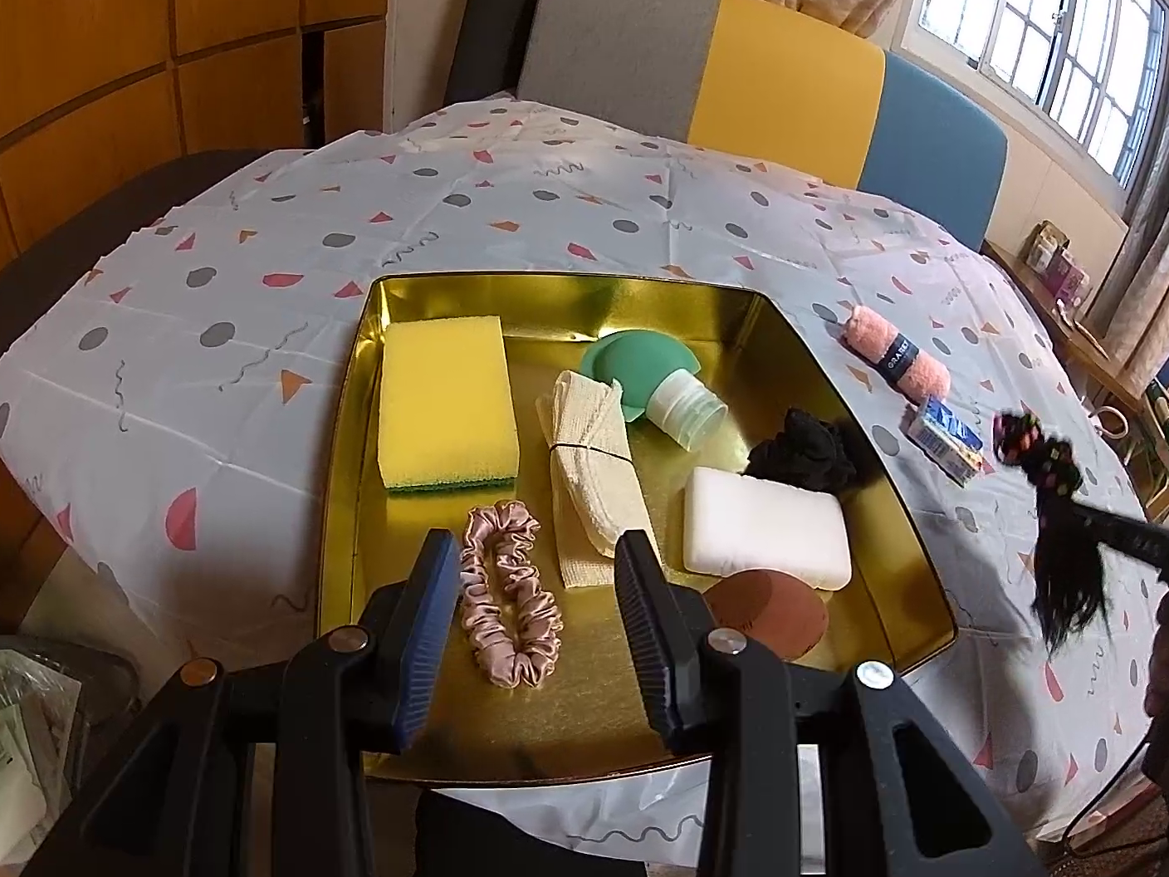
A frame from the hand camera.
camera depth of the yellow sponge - 10.0 in
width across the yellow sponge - 2.7 in
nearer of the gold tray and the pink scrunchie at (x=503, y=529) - the gold tray
